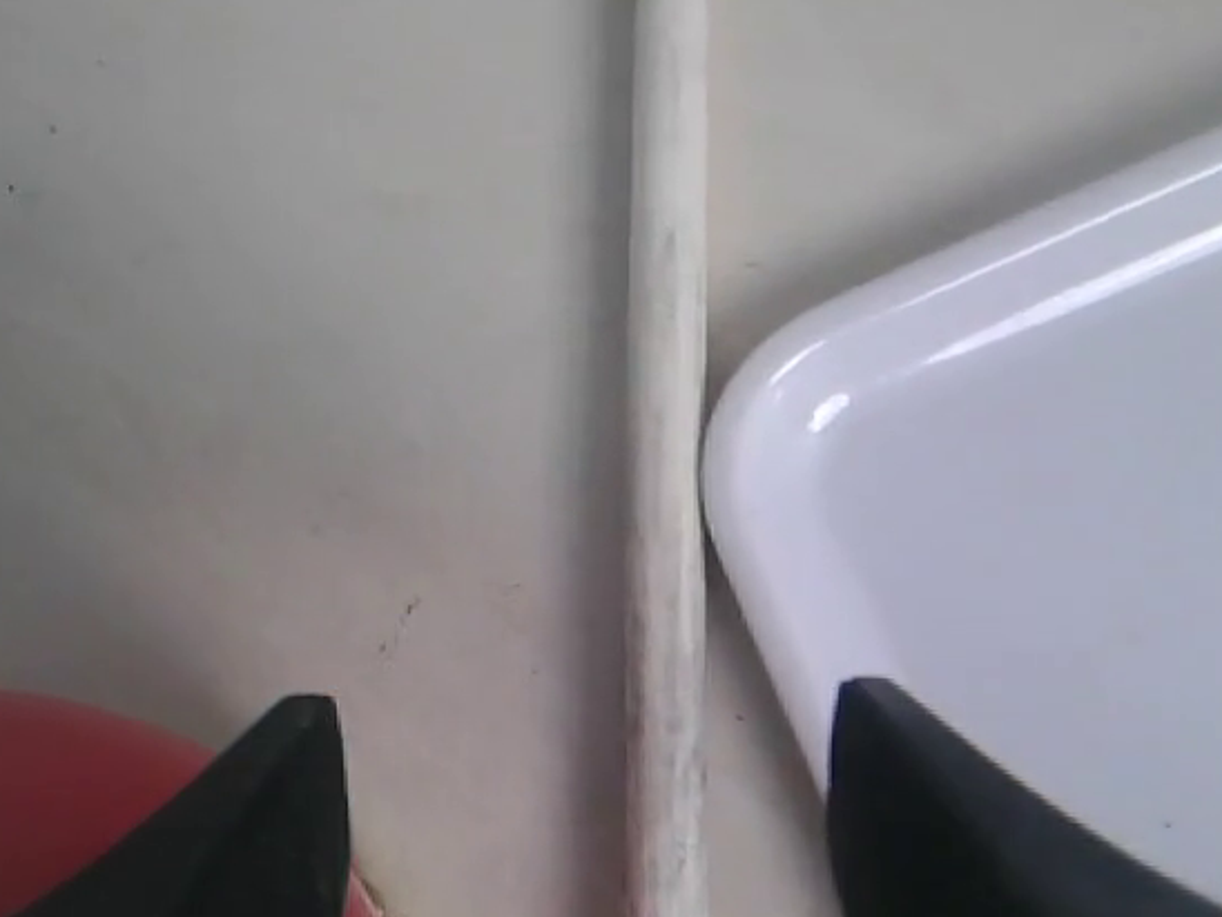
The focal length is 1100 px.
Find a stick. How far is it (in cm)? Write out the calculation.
Location: (665, 532)
Edges: (632, 506), (699, 506)
Span in the image = 699 − 632 = 67 px
Real span ≈ 1.1 cm
Depth = focal length × real span ÷ span in the image = 1100 × 1.1 ÷ 67 = 18.1 cm
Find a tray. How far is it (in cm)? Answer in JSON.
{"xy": [1020, 532], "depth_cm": 17.9}
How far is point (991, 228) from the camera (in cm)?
18.8
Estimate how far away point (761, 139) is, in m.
0.209
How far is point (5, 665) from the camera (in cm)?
22.2
